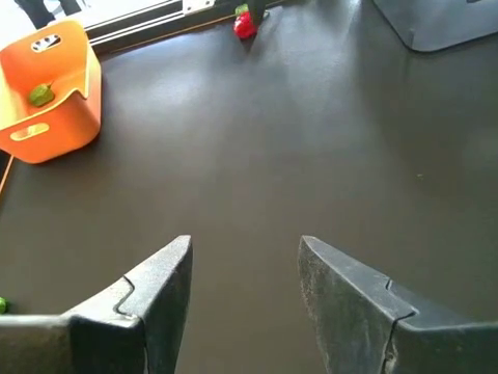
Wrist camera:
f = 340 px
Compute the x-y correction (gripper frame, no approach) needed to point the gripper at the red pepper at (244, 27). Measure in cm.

Go 2.3 cm to the right and 10.9 cm up.

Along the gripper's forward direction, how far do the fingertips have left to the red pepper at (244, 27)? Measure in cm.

It's 41.6 cm.

